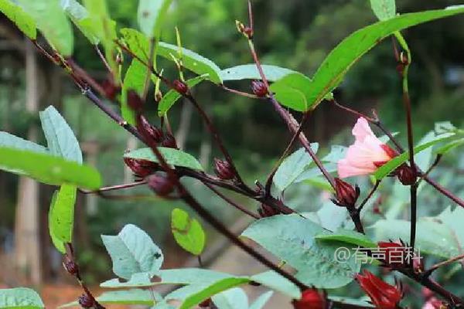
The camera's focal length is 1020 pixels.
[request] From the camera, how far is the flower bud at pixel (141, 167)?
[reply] 88.1 cm.
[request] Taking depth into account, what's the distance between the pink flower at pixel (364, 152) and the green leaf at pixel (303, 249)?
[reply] 13.7 cm.
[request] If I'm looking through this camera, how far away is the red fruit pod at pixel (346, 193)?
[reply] 88.8 cm.
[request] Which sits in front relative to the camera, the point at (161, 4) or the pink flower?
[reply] The point at (161, 4).
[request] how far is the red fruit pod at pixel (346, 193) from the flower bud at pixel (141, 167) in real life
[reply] 18.0 cm.
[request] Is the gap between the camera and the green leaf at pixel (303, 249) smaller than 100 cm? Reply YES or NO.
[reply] YES.
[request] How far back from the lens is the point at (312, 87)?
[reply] 85.5 cm.
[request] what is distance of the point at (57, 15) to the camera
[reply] 78.2 cm.
